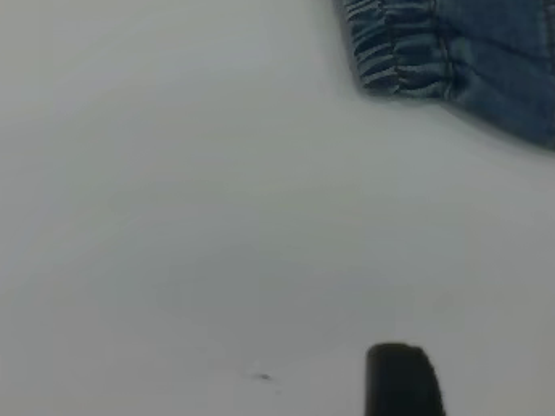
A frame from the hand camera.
distance camera pixel x=184, y=24
48.9cm
How much is the distance from pixel x=277, y=110 to pixel x=248, y=280?
8.9cm
From the camera's point of view, which is nearer: pixel x=325, y=320 or pixel x=42, y=18?
Pixel x=325, y=320
How far are pixel x=476, y=156 and pixel x=325, y=320 from each other?
10.7cm
So how far away from us is pixel x=476, y=156 in this picture?
45.2cm
